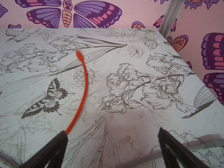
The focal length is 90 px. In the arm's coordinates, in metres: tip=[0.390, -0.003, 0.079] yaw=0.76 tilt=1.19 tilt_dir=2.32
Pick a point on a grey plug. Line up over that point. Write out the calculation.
Grey plug: pixel (219, 143)
Where the gripper would land: (110, 148)
Error right in the picture ≈ 0.180 m
Error up in the picture ≈ 0.006 m
Picture right, in the arm's axes = (cos(yaw), sin(yaw)) = (cos(0.76), sin(0.76)) = (0.725, 0.689)
Picture up, in the arm's axes = (-sin(yaw), cos(yaw)) = (-0.689, 0.725)
Move = error right · picture right + error up · picture up = 0.180 · (0.725, 0.689) + 0.006 · (-0.689, 0.725) = (0.126, 0.128) m
New position = tip + move = (0.390, -0.003) + (0.126, 0.128) = (0.516, 0.125) m
Length of the move = √(0.126² + 0.128²) = 0.180 m
Lined up before moving (within 0.02 m)? 0.180 ≥ 0.02, so no
